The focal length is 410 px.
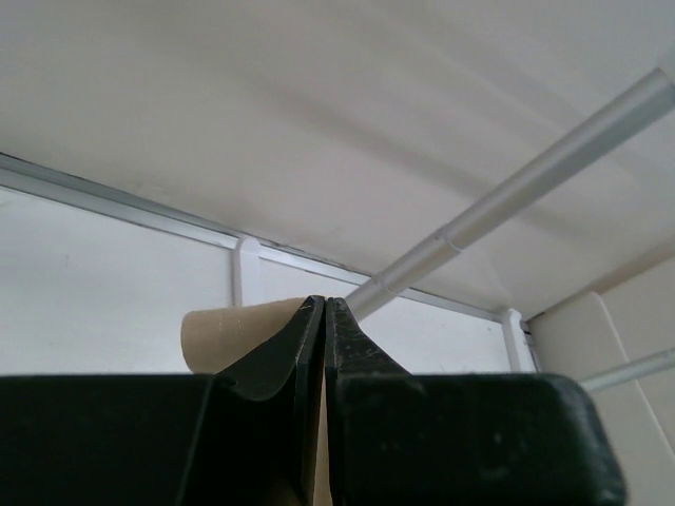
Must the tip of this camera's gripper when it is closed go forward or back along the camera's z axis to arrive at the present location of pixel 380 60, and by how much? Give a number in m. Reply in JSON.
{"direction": "forward", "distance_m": 0.250}

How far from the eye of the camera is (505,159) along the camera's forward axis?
1.699 ft

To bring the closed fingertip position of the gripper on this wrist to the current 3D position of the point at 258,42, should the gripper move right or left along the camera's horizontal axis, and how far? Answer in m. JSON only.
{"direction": "left", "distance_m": 0.069}

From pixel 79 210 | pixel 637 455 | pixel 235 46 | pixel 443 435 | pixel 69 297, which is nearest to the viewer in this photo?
pixel 443 435

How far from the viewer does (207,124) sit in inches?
17.42

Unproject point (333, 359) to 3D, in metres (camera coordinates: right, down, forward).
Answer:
(-0.001, 0.021, 0.088)

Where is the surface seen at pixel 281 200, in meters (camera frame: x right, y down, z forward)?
(-0.078, -0.077, 0.545)

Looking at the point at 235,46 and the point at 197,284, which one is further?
the point at 197,284

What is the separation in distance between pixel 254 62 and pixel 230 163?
132 millimetres

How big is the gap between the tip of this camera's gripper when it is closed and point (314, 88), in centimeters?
32.9

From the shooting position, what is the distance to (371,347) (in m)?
0.096

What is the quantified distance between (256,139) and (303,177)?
78 millimetres

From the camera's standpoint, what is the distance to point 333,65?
39.9 centimetres

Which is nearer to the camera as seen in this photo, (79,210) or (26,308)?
(26,308)

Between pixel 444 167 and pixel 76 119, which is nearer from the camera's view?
pixel 76 119

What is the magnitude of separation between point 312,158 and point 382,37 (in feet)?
0.519

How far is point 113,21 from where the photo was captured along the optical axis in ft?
1.151

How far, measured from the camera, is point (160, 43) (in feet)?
1.210

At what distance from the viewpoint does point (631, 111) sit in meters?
0.190

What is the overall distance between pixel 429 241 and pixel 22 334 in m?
0.382

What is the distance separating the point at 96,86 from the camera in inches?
15.64

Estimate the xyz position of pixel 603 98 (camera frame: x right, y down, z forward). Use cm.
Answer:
(29.3, -17.8, 45.4)

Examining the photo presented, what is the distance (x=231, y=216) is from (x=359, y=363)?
0.505 metres

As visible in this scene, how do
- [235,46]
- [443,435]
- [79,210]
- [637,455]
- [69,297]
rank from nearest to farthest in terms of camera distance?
[443,435]
[235,46]
[69,297]
[79,210]
[637,455]

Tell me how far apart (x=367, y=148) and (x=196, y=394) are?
0.475 m

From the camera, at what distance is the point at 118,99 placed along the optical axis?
0.409 m

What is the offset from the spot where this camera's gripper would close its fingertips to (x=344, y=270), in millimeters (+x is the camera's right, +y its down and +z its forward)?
(12, 2, 513)
